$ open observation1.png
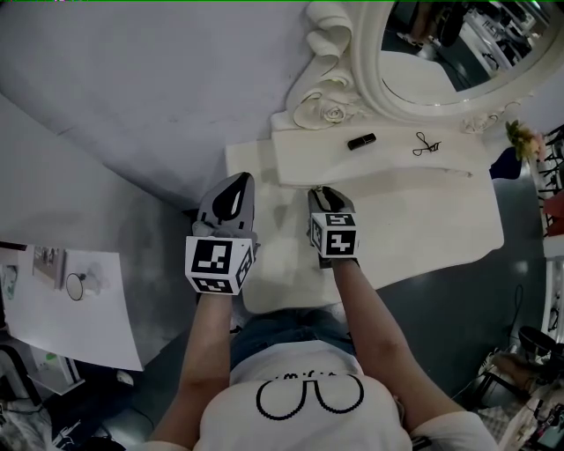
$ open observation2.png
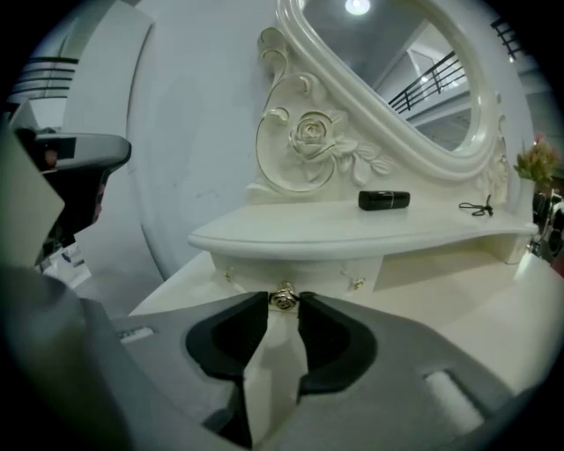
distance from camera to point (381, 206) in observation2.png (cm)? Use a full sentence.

Looking through the camera, point (381, 206) in observation2.png is about 13.4cm away.

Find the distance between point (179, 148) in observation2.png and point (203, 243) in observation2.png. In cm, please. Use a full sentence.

The distance separating point (179, 148) in observation2.png and point (203, 243) in observation2.png is roughly 30.8cm.

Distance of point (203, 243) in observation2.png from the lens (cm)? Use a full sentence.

The distance between the lens and point (203, 243) in observation2.png is 10.3cm.

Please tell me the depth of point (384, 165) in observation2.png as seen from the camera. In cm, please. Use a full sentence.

Point (384, 165) in observation2.png appears at a camera distance of 16.2cm.

